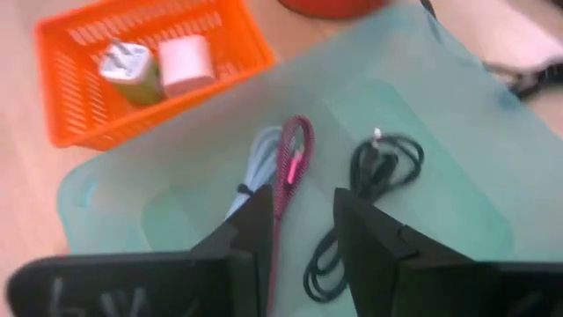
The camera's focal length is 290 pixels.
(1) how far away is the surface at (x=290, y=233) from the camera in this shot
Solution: 0.214 m.
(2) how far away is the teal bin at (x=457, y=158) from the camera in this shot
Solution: 0.231 m.
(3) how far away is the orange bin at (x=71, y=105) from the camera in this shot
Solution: 0.209 m.
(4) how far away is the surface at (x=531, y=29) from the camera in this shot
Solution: 0.274 m.
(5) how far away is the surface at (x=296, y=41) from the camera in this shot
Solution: 0.278 m.
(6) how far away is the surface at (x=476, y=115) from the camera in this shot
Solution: 0.244 m.
